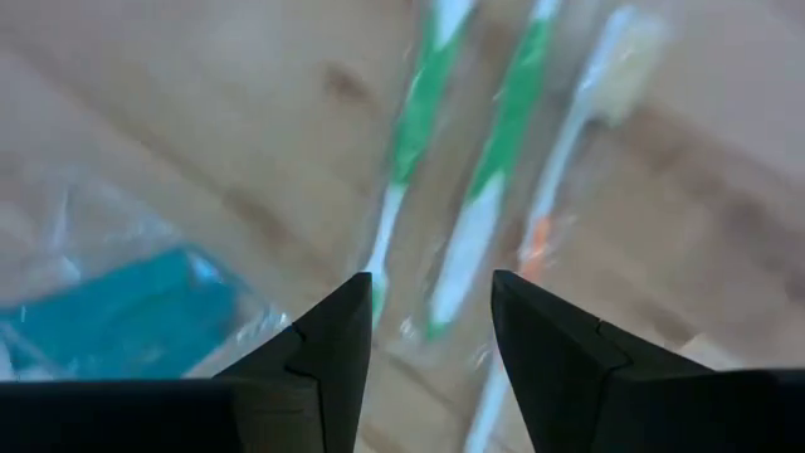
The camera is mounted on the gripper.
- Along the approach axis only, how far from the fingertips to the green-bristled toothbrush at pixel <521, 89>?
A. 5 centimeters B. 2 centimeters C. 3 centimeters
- A.
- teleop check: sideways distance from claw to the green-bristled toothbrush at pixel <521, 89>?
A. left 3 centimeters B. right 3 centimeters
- B.
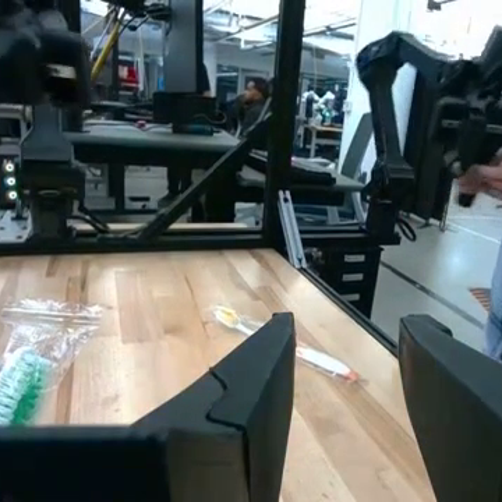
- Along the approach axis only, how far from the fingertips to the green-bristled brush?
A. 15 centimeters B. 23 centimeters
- A.
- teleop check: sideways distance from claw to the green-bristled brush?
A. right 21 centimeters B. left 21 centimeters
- B.
